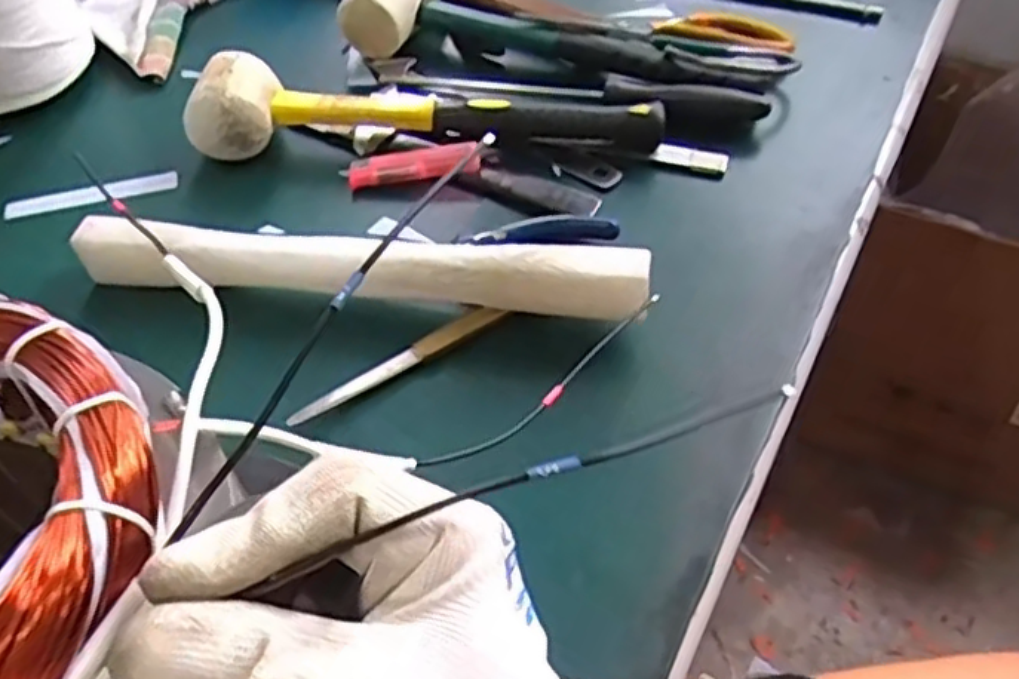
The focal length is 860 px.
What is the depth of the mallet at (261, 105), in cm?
53.1
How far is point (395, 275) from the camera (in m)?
0.429
